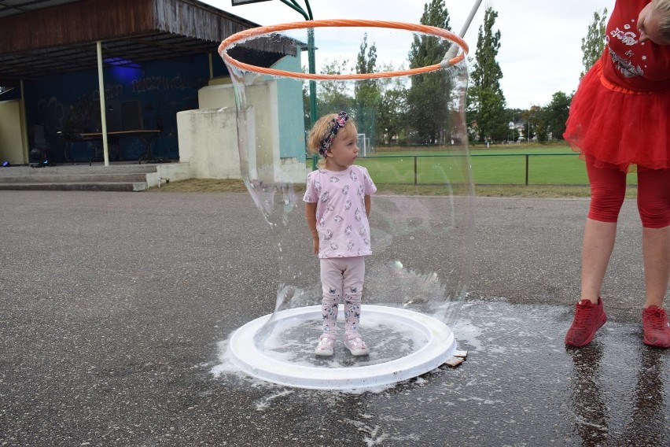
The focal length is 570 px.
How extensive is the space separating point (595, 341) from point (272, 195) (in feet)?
5.35

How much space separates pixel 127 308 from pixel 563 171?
15286mm

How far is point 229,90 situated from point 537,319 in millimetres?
15260

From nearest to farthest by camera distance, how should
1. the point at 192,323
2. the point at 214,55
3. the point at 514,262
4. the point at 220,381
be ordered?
the point at 220,381
the point at 192,323
the point at 514,262
the point at 214,55

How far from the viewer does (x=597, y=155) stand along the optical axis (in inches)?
97.0

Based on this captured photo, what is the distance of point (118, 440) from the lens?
1797mm

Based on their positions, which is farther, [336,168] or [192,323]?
[192,323]

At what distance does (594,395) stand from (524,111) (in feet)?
225

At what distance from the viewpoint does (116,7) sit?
14031mm

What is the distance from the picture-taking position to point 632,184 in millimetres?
10711

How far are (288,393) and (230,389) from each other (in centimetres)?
23

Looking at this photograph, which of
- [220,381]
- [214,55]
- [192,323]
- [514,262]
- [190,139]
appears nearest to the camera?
[220,381]

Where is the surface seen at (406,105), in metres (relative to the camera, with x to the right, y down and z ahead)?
(0.33, -0.54, 2.62)

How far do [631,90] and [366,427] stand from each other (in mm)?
1751

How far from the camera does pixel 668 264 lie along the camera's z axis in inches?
99.0

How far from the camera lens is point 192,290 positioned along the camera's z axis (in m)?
3.73

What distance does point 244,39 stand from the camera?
2.39 metres

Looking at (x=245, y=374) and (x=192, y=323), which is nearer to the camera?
(x=245, y=374)

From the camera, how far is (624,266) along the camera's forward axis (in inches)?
160

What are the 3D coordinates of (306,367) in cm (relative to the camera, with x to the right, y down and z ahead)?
(-11, 56, 223)

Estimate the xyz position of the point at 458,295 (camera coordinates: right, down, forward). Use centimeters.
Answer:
(62, 36, 287)

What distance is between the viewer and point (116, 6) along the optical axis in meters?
14.0

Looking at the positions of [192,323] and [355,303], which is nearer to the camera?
[355,303]
